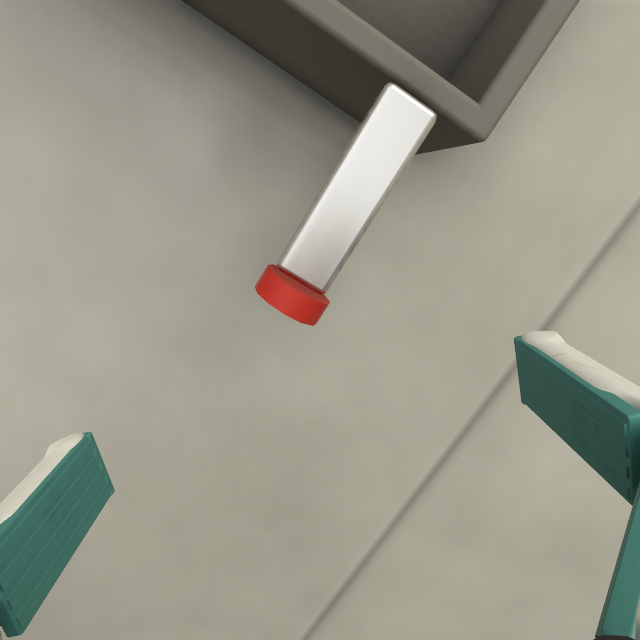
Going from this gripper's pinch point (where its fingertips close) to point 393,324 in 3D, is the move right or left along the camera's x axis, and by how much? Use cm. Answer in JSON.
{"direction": "right", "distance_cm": 4.2}

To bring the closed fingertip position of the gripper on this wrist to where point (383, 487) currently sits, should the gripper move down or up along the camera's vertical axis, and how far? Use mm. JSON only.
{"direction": "down", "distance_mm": 64}

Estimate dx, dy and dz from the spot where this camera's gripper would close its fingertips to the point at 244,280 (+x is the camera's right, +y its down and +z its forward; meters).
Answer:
(-0.034, -0.052, 0.079)

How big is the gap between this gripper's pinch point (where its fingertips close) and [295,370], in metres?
0.094

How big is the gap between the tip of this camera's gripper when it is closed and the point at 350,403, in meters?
0.103

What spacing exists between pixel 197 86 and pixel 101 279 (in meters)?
0.103

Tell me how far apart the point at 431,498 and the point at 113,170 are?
9.62 inches

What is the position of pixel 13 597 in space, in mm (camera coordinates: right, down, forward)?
(-73, 66, 118)

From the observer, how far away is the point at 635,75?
228 mm

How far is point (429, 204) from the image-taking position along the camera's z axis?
24.1 cm

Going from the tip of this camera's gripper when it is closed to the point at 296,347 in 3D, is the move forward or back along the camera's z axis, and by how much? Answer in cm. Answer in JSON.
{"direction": "forward", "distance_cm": 9.0}

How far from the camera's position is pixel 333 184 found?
0.128 meters

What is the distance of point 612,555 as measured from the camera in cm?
30.4

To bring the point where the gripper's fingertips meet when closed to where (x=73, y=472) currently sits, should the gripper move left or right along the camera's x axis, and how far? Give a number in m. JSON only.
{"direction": "left", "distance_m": 0.071}

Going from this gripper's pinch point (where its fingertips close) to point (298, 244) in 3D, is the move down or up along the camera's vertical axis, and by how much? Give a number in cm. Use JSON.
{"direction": "up", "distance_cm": 5.3}

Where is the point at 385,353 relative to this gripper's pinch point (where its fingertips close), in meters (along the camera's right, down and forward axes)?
(0.039, -0.015, 0.092)

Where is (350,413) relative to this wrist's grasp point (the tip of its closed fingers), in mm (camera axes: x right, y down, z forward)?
(21, 19, 101)

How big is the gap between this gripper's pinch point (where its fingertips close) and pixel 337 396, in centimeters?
10.0

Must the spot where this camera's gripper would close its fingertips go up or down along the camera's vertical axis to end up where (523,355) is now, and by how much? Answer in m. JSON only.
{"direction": "up", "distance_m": 0.021}

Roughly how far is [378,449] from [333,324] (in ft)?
0.256
